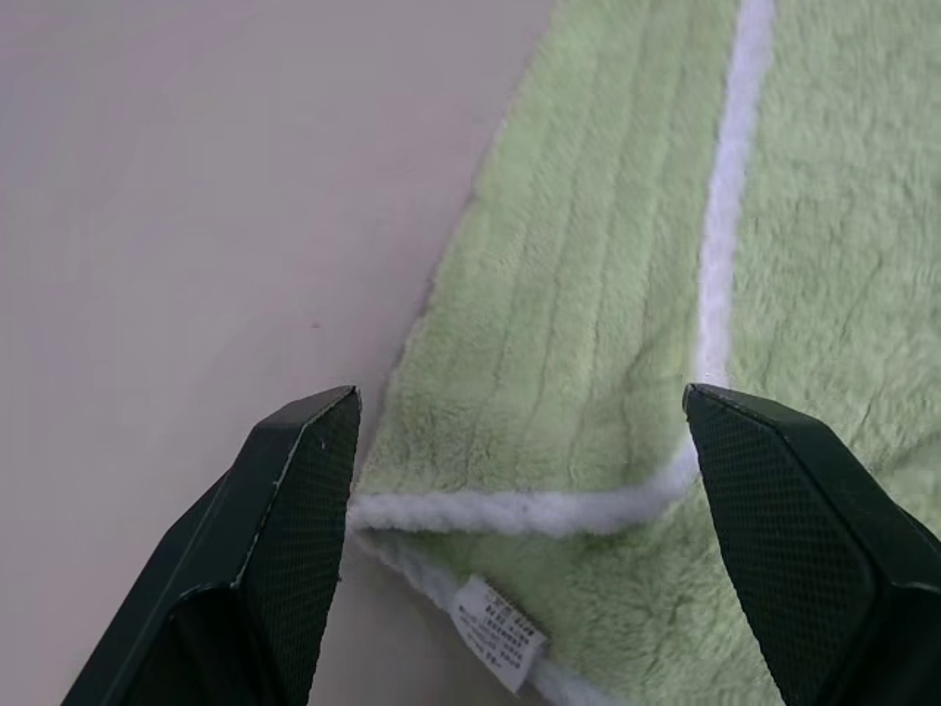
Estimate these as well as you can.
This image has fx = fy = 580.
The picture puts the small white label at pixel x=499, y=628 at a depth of twelve centimetres.
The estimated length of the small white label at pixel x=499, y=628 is two centimetres.
